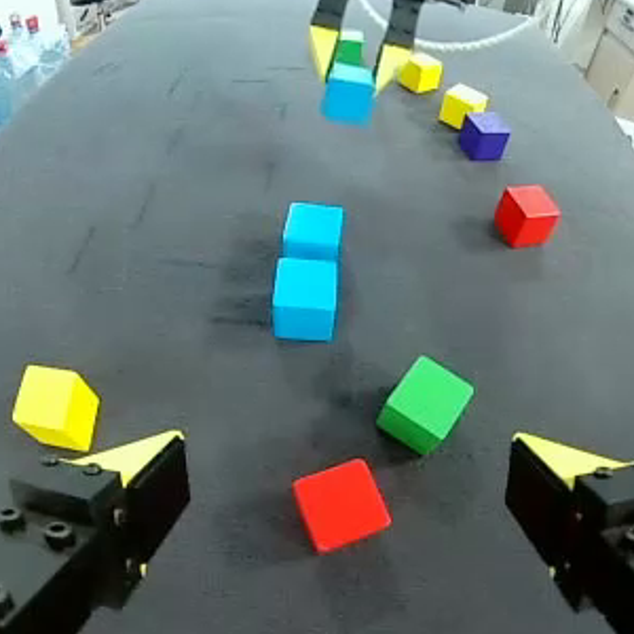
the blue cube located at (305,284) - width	29 millimetres
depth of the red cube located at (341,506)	153 millimetres
